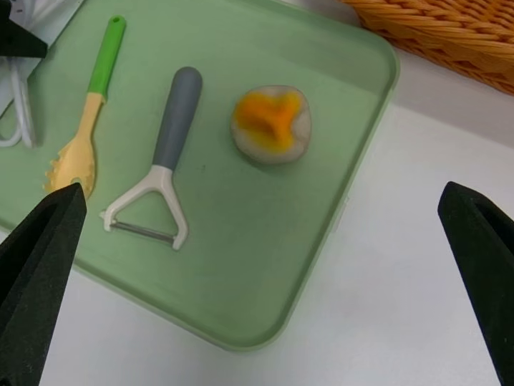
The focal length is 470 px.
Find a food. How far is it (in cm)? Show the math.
Position in the image: (272, 119)
Edge pixels: (231, 124), (311, 124)
Apparent size = 311 - 231 = 80 px
Physical size ~ 5.8 cm
Distance from the camera = focal length * physical size / apparent size = 470 * 5.8 / 80 = 34.1 cm
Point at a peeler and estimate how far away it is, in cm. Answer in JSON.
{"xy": [186, 81], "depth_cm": 36.5}
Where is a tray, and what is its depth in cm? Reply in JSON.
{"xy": [221, 287], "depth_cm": 34.4}
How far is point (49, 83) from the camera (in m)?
0.406
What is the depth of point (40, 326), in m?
0.093
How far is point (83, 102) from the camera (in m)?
0.396
